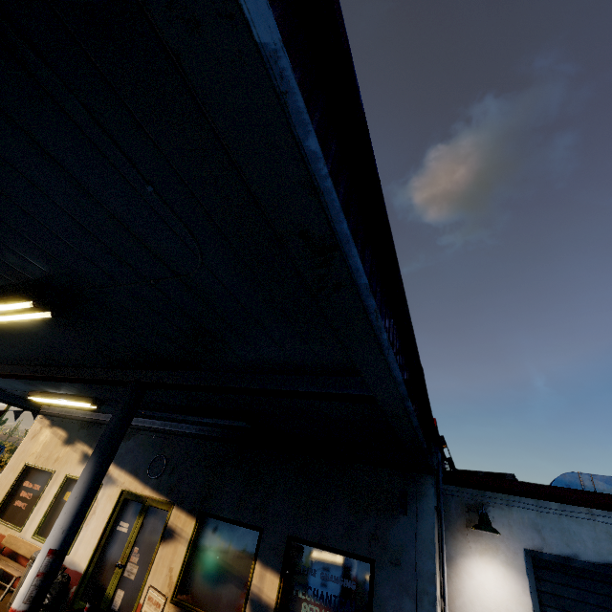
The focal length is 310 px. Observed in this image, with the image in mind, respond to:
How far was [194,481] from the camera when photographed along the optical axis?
295 inches

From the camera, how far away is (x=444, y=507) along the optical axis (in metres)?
6.14

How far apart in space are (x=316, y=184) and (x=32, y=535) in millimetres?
12448

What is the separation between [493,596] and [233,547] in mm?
4852

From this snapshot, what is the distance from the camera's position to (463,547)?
570 cm

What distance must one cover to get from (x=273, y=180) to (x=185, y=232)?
40.0 inches

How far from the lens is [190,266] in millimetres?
2209

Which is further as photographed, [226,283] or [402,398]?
[402,398]

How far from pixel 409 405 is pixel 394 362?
1.00 metres

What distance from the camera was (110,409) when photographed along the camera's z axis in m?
8.87

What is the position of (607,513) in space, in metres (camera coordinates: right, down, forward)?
(5.20, 3.57, 5.27)

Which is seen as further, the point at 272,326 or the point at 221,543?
the point at 221,543

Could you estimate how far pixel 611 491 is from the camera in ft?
20.5

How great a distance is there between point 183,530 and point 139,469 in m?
2.33

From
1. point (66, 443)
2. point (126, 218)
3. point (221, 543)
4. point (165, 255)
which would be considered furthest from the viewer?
point (66, 443)

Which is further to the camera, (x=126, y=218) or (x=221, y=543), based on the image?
(x=221, y=543)

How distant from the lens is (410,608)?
4867 millimetres

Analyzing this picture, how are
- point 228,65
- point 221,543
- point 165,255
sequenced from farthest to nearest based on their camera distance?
1. point 221,543
2. point 165,255
3. point 228,65

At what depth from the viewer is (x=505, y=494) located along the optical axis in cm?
591

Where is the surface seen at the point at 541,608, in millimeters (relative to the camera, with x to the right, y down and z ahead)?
(3894, 4999, 5055)

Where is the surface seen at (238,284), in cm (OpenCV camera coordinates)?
(-50, -16, 228)

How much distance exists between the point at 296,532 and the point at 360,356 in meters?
5.68

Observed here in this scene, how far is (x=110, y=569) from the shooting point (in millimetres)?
7133
